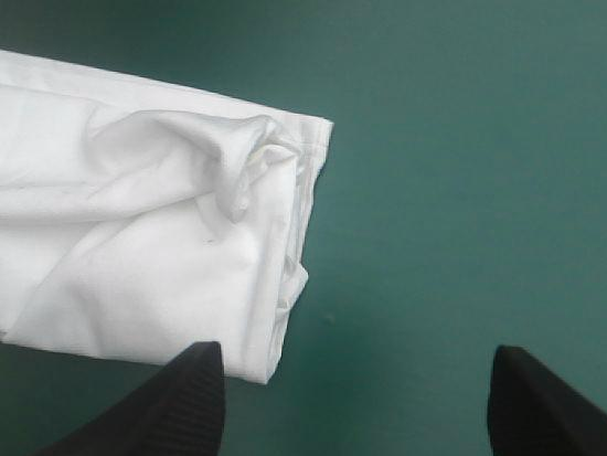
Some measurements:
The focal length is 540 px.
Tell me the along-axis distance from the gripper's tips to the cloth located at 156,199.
15.8 centimeters.
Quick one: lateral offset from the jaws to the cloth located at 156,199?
Left by 9.9 centimeters.
